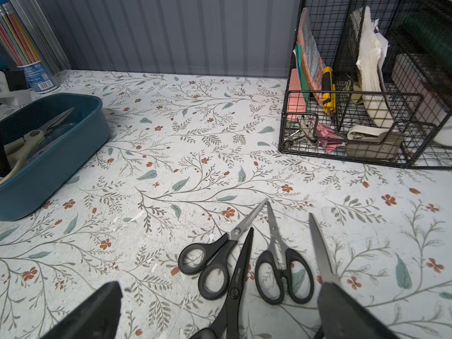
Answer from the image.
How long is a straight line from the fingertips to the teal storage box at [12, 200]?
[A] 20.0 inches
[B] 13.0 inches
[B] 13.0 inches
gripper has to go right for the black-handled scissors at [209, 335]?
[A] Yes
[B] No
[B] No
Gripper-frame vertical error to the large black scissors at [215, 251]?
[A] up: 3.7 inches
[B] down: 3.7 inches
[B] down: 3.7 inches
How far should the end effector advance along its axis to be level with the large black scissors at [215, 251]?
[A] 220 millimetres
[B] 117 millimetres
[B] 117 millimetres
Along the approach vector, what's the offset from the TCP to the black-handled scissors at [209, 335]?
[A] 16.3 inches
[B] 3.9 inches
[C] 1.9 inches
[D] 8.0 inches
[C] 1.9 inches
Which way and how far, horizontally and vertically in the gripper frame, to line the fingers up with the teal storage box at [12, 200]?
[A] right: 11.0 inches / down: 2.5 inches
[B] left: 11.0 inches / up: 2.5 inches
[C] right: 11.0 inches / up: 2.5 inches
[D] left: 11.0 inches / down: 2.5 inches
[D] left: 11.0 inches / down: 2.5 inches
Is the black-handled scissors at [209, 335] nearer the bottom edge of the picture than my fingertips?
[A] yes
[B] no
[A] yes
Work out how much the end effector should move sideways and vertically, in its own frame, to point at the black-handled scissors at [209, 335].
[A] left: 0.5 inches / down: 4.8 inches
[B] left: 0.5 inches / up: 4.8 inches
[A] left: 0.5 inches / down: 4.8 inches
